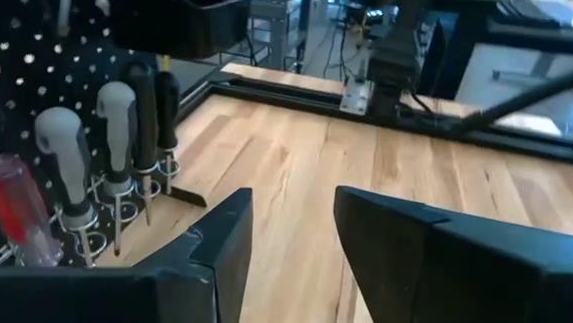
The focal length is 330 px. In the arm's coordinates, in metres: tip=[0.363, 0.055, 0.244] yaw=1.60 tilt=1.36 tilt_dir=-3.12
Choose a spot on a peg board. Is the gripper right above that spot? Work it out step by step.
Peg board: pixel (41, 70)
Where the gripper would land: below the picture
Gap right in the picture ~ -0.186 m
Gap up in the picture ~ 0.154 m
Picture right, in the arm's axes = (cos(yaw), sin(yaw)) = (cos(1.60), sin(1.60)) = (-0.029, 1.000)
Picture up, in the arm's axes = (-sin(yaw), cos(yaw)) = (-1.000, -0.029)
Move = gap right * picture right + gap up * picture up = -0.186 * (-0.029, 1.000) + 0.154 * (-1.000, -0.029) = (-0.149, -0.190) m
Target = tip + move = (0.363, 0.055) + (-0.149, -0.190) = (0.214, -0.135) m
Length of the move = sqrt((-0.149)**2 + (-0.190)**2) = 0.241 m
Lined up (within 0.02 m)? 0.241 >= 0.02, so no
